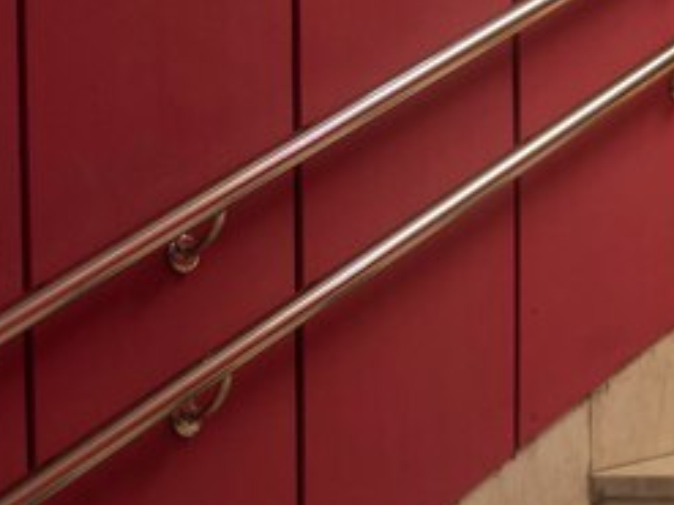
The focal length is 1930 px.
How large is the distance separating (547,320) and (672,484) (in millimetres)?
333

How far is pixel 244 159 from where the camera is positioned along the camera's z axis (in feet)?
8.70

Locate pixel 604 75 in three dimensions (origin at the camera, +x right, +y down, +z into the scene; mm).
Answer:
(445, -295, 3187)

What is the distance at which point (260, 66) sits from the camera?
267cm

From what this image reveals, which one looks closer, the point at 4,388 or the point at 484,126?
the point at 4,388

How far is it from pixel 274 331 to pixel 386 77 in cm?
48

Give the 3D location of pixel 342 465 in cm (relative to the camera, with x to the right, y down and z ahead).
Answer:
(1, 31, 282)

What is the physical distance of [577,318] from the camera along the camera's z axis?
3.18 m

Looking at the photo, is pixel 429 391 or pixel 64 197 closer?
pixel 64 197

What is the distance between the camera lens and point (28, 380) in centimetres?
241

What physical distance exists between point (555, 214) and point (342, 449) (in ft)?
1.90

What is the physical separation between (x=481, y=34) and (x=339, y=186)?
0.30 meters

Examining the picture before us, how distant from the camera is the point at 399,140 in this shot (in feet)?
9.36

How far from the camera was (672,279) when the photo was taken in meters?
3.35

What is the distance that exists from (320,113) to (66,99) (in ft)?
1.42

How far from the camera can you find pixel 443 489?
2969mm

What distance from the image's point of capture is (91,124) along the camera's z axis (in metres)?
2.47

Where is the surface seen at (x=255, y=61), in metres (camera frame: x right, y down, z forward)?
(-0.11, -0.26, 2.66)

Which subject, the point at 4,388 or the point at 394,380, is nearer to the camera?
the point at 4,388

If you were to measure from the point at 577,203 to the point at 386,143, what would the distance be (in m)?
0.47

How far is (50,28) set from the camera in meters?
2.42
